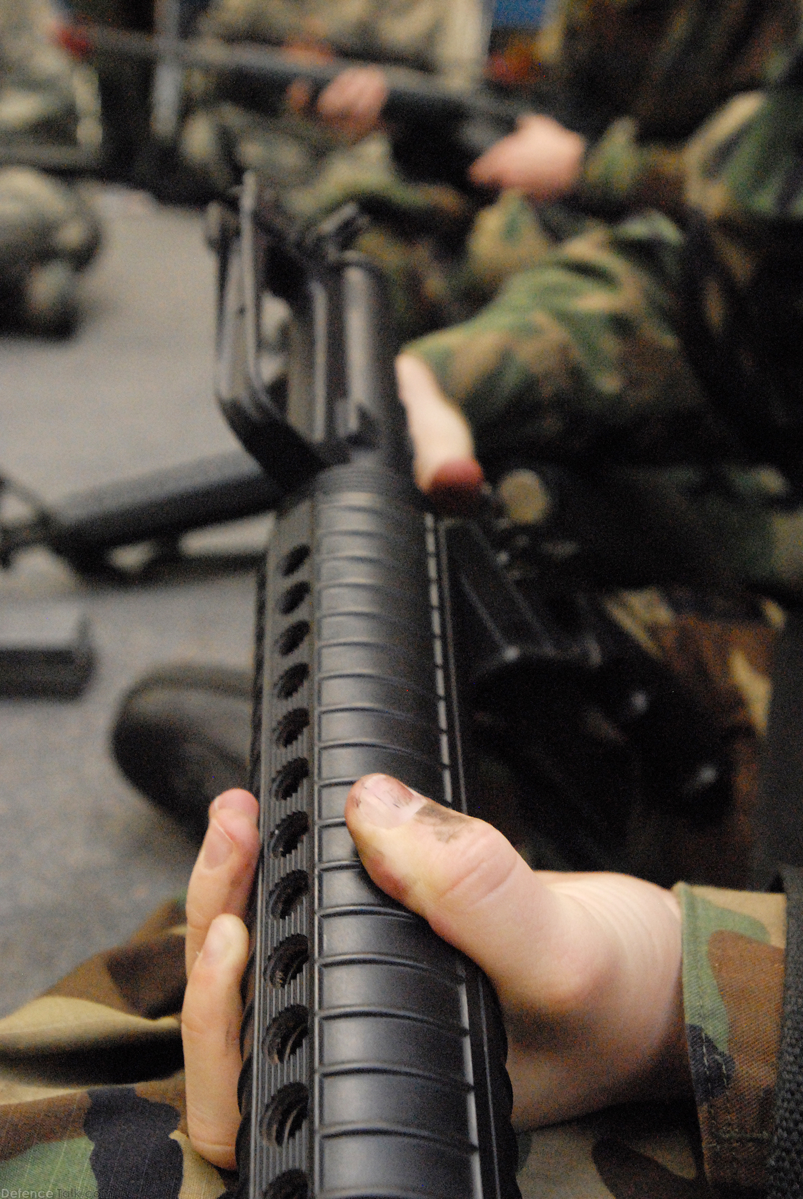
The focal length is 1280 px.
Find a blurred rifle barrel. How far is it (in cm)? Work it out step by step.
Location: (290, 68)
Opposite edges: (71, 29), (520, 112)
Size in the image = √((520 − 71)² + (112 − 29)²) = 457 px
Physical size ≈ 64.4 cm
Depth = focal length × physical size ÷ size in the image = 1280 × 64.4 ÷ 457 = 180.4 cm
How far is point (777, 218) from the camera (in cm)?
74.8
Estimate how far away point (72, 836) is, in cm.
91.9
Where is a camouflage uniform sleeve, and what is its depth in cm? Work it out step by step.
Location: (733, 1023)
Opposite edges: (730, 891), (737, 1186)
Size in the image = √((737 − 730)² + (1186 − 891)²) = 295 px
Physical size ≈ 10.2 cm
Depth = focal length × physical size ÷ size in the image = 1280 × 10.2 ÷ 295 = 44.3 cm
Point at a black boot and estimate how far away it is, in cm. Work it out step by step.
Location: (186, 737)
Opposite edges: (171, 814), (199, 666)
Size in the image = √((199 − 171)² + (814 − 666)²) = 151 px
Physical size ≈ 10.0 cm
Depth = focal length × physical size ÷ size in the image = 1280 × 10.0 ÷ 151 = 84.8 cm
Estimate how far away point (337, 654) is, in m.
0.48
